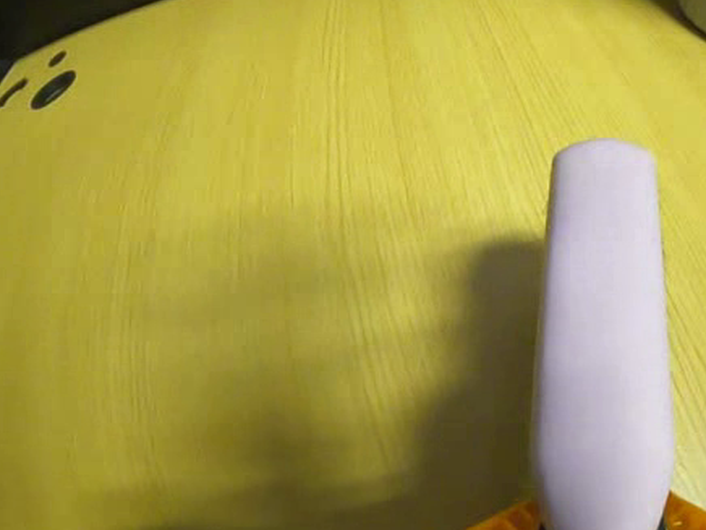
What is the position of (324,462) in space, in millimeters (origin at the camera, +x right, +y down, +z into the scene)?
(-20, 97, 221)

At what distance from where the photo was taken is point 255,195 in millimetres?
302

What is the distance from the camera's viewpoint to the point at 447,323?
242mm

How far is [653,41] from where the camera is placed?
333 millimetres

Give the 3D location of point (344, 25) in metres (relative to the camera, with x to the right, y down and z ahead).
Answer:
(-0.026, -0.213, 0.384)

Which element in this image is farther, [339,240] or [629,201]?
[339,240]

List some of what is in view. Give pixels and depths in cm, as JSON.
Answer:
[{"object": "broom", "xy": [604, 352], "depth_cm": 10.7}]

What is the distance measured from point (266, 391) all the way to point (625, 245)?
18.2 cm

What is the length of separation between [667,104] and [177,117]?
35.1cm

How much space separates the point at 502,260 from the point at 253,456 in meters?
0.17

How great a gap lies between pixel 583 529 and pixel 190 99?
37.9 centimetres

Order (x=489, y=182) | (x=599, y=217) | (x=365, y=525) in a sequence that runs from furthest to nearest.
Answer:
(x=489, y=182) → (x=365, y=525) → (x=599, y=217)

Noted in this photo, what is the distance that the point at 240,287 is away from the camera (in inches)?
10.70

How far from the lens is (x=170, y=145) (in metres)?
0.34

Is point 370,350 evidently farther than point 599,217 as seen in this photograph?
Yes

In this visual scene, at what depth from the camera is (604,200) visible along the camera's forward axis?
132mm

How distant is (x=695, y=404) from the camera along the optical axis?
194 mm

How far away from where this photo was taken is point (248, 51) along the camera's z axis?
0.38 meters
